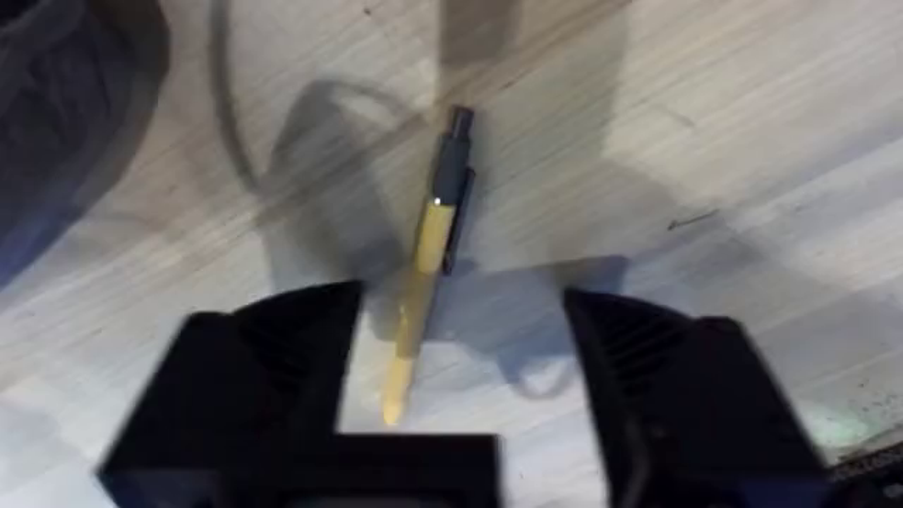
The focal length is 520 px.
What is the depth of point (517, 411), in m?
0.240
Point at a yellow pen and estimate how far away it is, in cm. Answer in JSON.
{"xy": [453, 177], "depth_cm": 17.8}
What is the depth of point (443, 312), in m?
0.214
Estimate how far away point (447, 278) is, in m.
0.206
